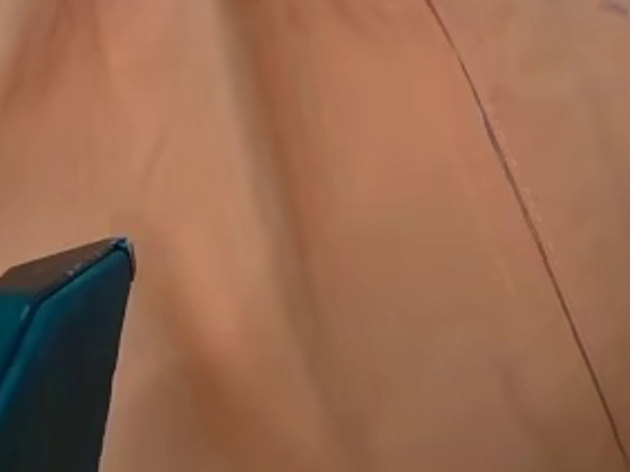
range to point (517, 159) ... 138 mm
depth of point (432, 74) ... 149 mm
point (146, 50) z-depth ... 156 mm
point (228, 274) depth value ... 135 mm
